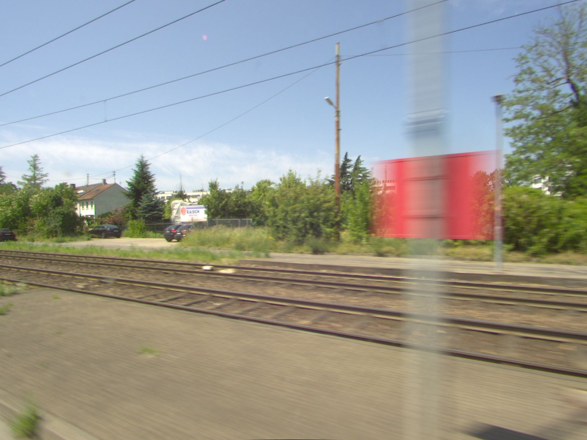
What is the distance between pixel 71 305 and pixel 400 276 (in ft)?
25.3

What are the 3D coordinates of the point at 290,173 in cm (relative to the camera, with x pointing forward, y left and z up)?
(4530, 44, 559)

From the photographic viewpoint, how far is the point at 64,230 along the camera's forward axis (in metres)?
35.1

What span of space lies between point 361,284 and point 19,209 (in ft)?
139

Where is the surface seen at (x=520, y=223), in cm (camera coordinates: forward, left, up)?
(1457, -911, -14)

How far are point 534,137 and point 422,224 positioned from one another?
30898 millimetres

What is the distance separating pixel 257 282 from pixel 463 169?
8.42m

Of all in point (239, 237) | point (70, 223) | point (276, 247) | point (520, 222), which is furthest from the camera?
point (70, 223)

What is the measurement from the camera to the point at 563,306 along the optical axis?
641 centimetres

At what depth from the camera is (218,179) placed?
34.2 metres

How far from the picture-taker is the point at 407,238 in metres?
1.98

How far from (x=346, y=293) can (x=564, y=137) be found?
71.1 feet

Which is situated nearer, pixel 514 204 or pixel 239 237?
pixel 514 204

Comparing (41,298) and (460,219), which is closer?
(460,219)

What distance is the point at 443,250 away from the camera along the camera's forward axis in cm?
187

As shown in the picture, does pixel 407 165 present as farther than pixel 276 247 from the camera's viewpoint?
No

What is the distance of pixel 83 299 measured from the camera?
6.55 m

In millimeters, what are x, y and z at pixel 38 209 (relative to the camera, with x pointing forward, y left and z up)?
(36207, 25801, 969)

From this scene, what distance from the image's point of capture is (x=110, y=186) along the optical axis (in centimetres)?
7545

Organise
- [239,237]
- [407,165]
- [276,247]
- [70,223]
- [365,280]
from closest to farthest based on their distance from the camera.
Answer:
[407,165], [365,280], [276,247], [239,237], [70,223]

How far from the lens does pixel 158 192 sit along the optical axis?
44.9 meters

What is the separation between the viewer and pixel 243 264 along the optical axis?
1281 centimetres

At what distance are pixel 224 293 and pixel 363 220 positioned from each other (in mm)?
13051
